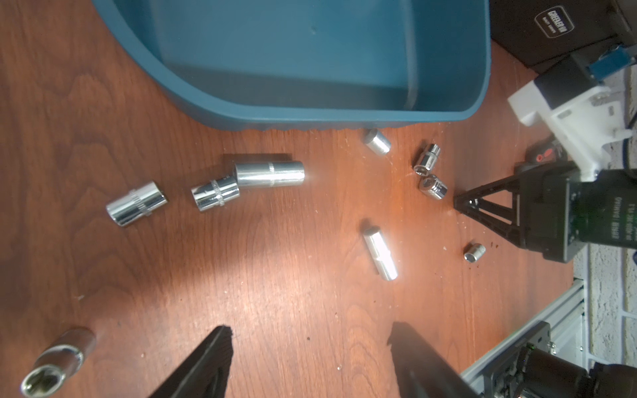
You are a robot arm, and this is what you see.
closer one? the slim socket at <379, 252> / the long socket at <269, 174>

long socket

Who's farther from the camera here, the point at <106, 351> or the point at <338, 256>?

point at <338, 256>

Find out if the point at <533, 320> is farther than 200 millimetres from the camera
(Y/N)

Y

Looking at this photo, is the point at <73, 192> farther from the camera than the point at <345, 158>? (Y/N)

N

What's the spatial distance between the long socket at <269, 174> and the slim socket at <379, 252> (millimetres)? Number only.

120

Can you estimate how far the point at <345, 158> is from the point at <338, 256> (millimetres)? Number only.

81

